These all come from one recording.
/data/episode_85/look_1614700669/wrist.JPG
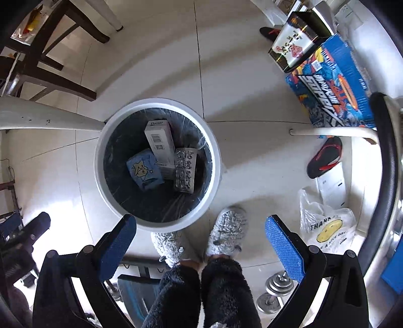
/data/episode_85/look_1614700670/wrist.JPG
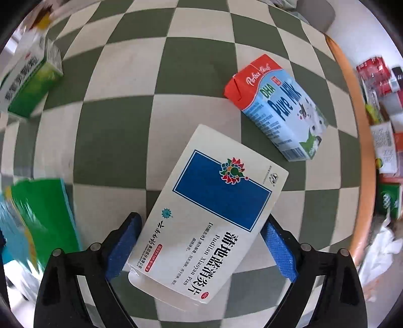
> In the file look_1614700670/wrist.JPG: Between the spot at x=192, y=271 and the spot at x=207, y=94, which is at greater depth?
the spot at x=207, y=94
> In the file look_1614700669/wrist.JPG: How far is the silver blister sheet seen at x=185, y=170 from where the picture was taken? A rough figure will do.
roughly 38 cm
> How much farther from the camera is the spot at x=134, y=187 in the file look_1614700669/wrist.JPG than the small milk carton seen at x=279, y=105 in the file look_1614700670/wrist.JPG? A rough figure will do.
26 cm
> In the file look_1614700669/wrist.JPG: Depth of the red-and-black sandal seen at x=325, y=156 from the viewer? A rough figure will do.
roughly 47 cm
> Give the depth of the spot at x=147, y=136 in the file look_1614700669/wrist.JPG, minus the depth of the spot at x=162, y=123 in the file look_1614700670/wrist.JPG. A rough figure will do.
20 cm
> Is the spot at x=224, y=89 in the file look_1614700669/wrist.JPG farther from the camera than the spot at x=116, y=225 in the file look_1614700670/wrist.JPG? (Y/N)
Y
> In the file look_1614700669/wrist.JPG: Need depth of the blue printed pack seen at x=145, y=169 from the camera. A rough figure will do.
roughly 36 cm
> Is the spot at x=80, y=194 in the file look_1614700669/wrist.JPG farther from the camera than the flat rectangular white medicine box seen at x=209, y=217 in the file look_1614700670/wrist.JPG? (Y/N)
Y
